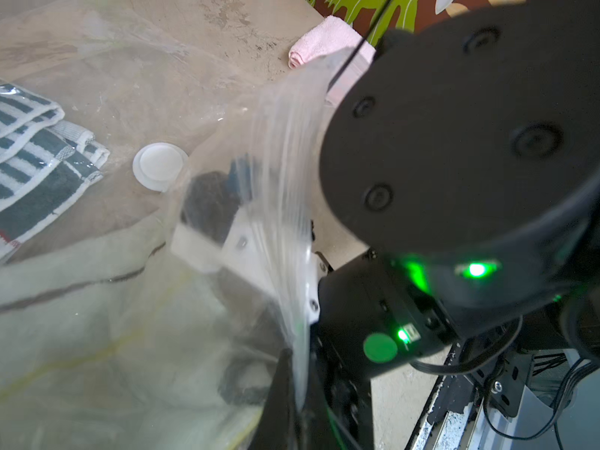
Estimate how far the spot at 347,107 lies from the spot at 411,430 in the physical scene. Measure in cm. Roughly 29.5 centimetres.
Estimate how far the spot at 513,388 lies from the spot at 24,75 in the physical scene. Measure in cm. Roughly 64.0 centimetres.
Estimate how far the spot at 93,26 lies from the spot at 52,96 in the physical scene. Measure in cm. Roughly 13.1 centimetres.
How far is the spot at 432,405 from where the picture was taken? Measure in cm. Roughly 26.4 centimetres.
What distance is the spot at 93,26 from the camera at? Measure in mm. Roughly 331 millimetres.
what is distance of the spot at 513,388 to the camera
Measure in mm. Roughly 290 millimetres.
